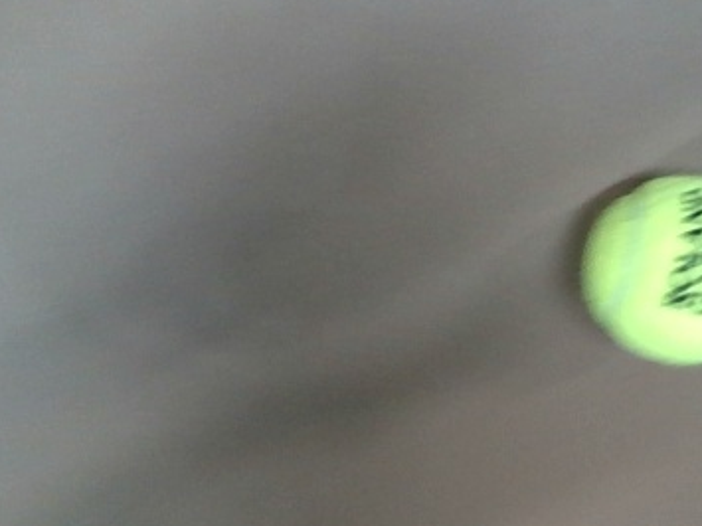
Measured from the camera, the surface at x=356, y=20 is 28 cm away.
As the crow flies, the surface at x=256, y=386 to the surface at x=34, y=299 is 10 cm.
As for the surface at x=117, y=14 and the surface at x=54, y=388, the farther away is the surface at x=54, y=388.
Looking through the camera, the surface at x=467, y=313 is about 32 cm away.
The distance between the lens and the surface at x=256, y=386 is 34 cm.
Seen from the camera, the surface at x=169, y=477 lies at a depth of 36 cm.
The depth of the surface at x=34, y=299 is 33 cm.
